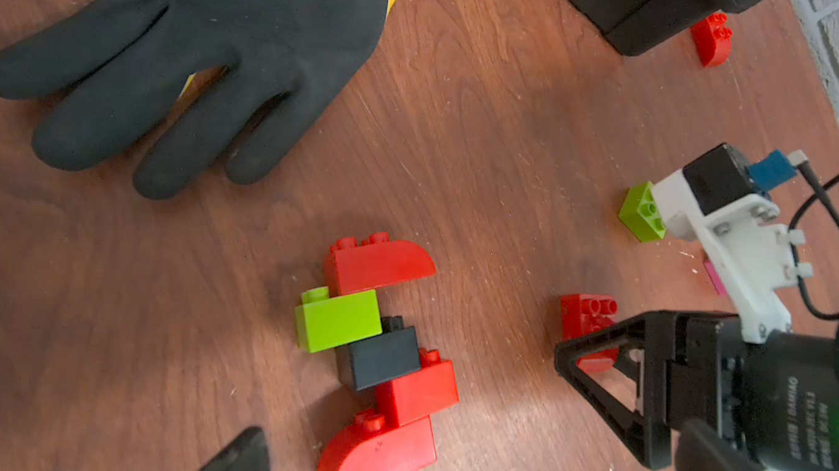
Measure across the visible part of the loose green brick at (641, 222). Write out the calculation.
True size ≈ 4.2 cm
Edge pixels: (632, 188), (647, 242)
Apparent size = √((647 - 632)² + (242 - 188)²) = 56 px
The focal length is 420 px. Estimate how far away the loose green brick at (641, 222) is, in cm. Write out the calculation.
Depth = focal length · true size / apparent size = 420 · 4.2 / 56 = 31.5 cm
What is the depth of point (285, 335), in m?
0.20
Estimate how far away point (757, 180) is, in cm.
20.7
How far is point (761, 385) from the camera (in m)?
0.18
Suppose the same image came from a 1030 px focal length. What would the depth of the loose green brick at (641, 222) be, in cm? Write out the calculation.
Depth = focal length · true size / apparent size = 1030 · 4.2 / 56 = 77.2 cm
